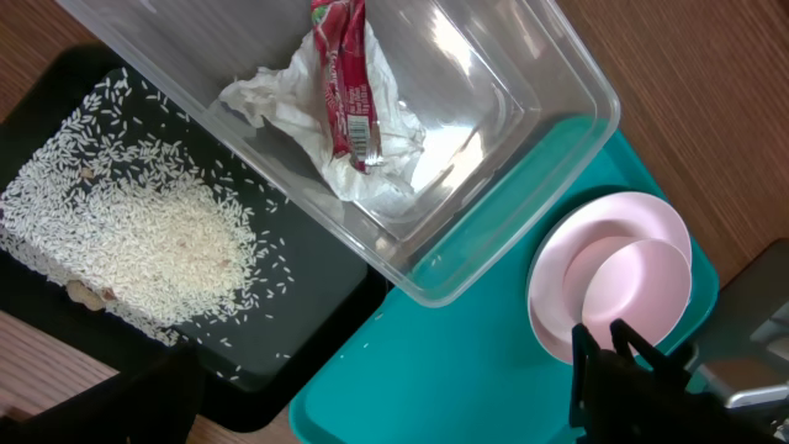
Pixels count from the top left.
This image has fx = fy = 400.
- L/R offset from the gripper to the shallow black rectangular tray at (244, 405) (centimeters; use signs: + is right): -13.6
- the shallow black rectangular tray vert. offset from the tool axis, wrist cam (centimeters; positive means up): -23.2
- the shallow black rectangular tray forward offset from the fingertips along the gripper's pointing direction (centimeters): 17.8
